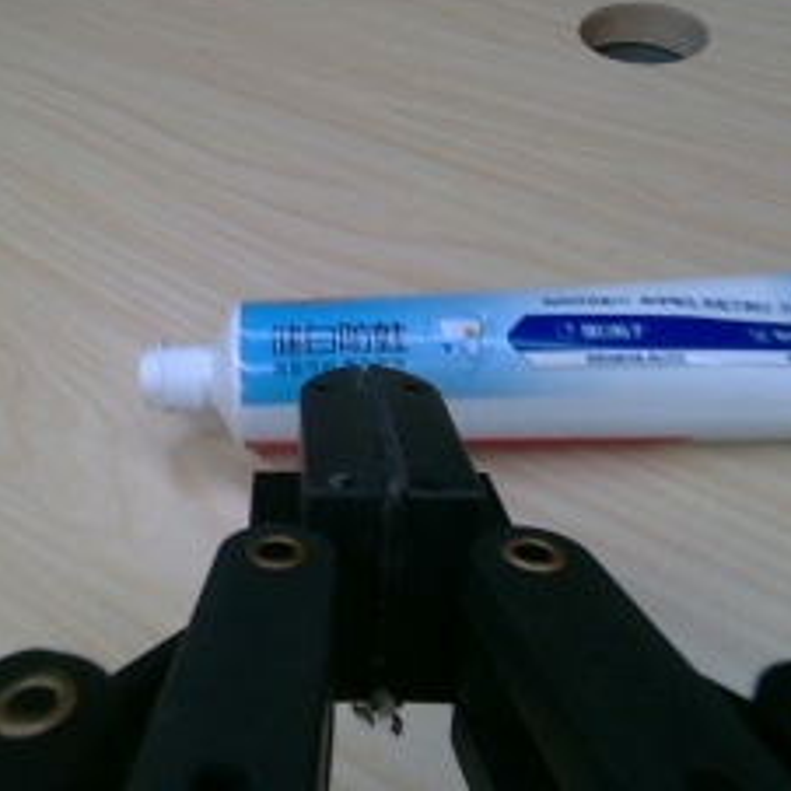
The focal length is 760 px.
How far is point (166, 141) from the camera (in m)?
0.29
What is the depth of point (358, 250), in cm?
24.6
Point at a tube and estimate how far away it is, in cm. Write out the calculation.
Location: (596, 358)
Edge pixels: (581, 287), (583, 438)
Size in pixels = √((583 - 581)² + (438 - 287)²) = 151 px
Physical size ≈ 3.7 cm
Distance from the camera = focal length × physical size / size in pixels = 760 × 3.7 / 151 = 18.6 cm
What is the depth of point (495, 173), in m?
0.26
